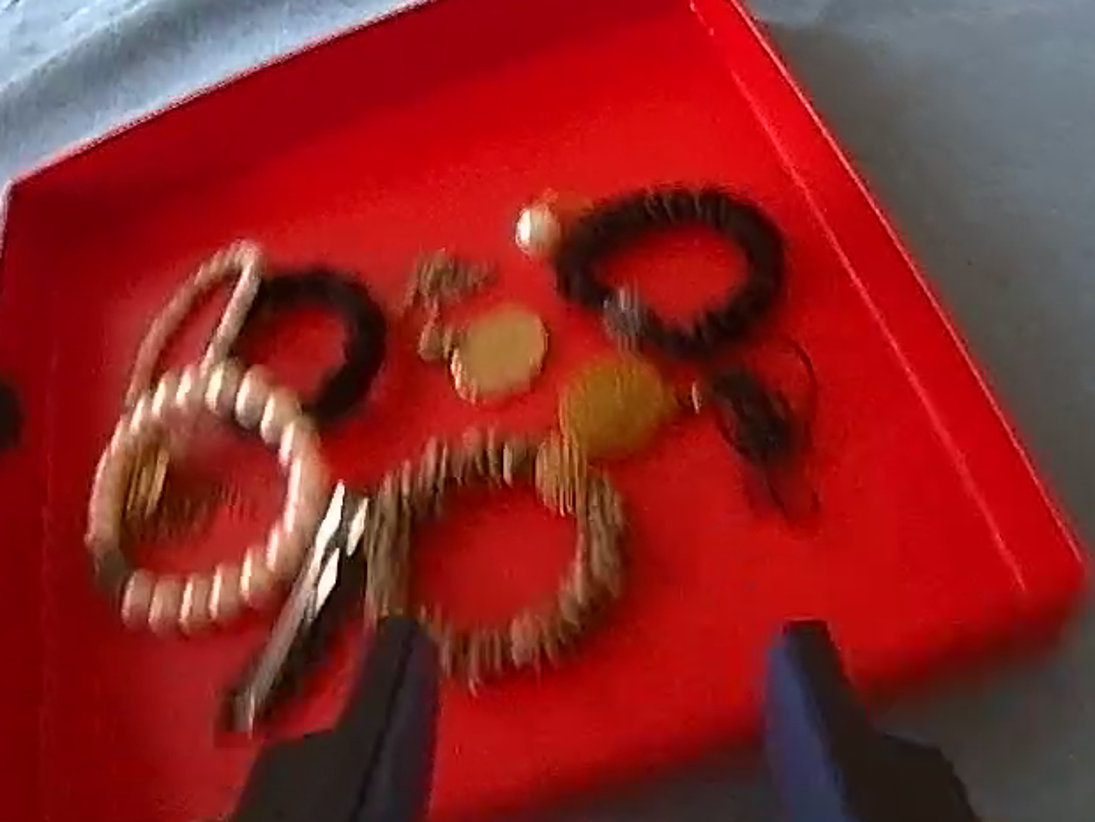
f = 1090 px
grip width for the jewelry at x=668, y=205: 0.057 metres
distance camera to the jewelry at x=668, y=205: 0.278 metres
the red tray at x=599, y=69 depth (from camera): 0.325 metres
